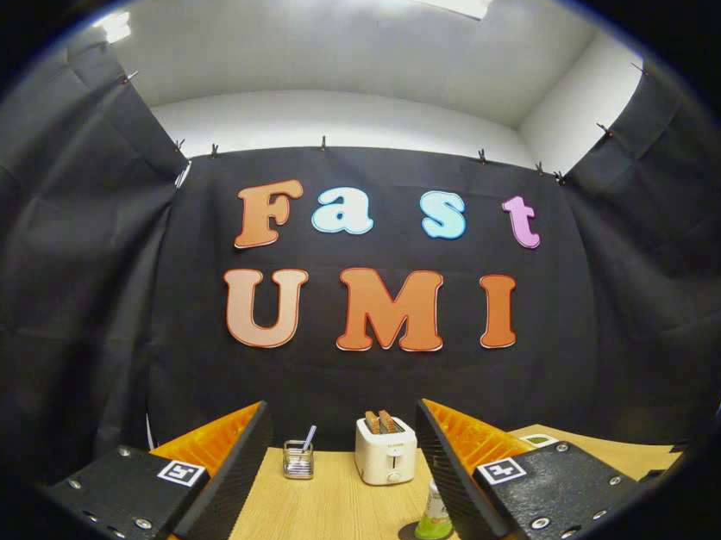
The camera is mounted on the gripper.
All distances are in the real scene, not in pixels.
Between point x=468, y=89 and point x=153, y=127, how far is it? Reply in plain English. -> Point x=153, y=127 and point x=468, y=89 sit about 248.5 cm from each other.
how far away is point x=332, y=90 from the camera in this shot
Reply in plain English. -> Point x=332, y=90 appears at a camera distance of 205.6 cm.
Estimate depth: point x=542, y=362. Reply in plain English. -> Point x=542, y=362 appears at a camera distance of 86.0 cm.
